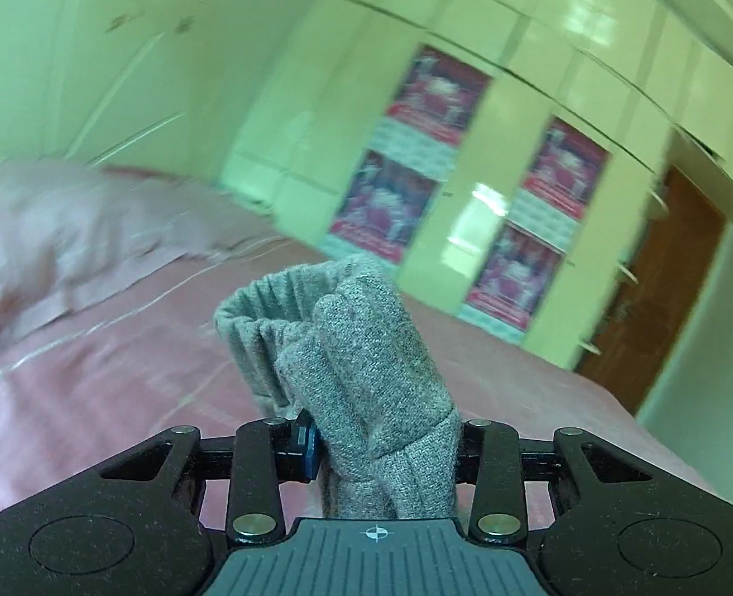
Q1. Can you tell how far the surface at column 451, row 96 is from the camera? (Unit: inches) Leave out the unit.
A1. 70.5

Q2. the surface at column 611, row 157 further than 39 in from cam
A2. yes

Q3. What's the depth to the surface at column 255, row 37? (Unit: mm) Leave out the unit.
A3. 1356

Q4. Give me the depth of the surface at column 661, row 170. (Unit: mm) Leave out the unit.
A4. 2279

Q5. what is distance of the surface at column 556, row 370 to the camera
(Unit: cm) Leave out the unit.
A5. 134.6

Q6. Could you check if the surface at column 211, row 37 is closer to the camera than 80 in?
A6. yes

